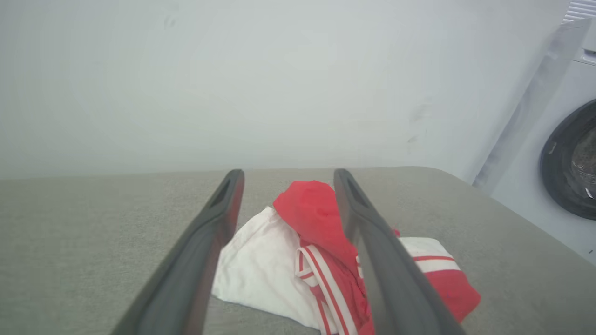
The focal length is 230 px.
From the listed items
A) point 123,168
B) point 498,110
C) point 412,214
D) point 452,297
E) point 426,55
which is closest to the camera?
point 452,297

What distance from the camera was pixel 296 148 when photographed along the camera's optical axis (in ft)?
2.153

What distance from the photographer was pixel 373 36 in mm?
588

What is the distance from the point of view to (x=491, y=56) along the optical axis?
74.6cm

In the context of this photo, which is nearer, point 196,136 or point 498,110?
point 196,136

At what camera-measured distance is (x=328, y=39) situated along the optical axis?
0.554m

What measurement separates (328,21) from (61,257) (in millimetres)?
623

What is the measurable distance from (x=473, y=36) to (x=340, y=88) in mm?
487

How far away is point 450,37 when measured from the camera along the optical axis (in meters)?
0.663

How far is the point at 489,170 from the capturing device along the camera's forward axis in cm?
103.6

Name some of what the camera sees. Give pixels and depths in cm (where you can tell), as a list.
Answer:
- white washing machine (567, 154)
- garment (298, 251): 26.1 cm

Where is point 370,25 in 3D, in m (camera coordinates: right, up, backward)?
(0.192, 0.346, -0.573)

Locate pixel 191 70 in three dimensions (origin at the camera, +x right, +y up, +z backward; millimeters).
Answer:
(-226, 195, -487)

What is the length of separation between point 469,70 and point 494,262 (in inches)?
26.79

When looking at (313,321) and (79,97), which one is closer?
(313,321)

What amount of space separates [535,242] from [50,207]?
786 millimetres

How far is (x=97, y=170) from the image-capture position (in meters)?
0.509

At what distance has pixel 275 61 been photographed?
0.537 metres
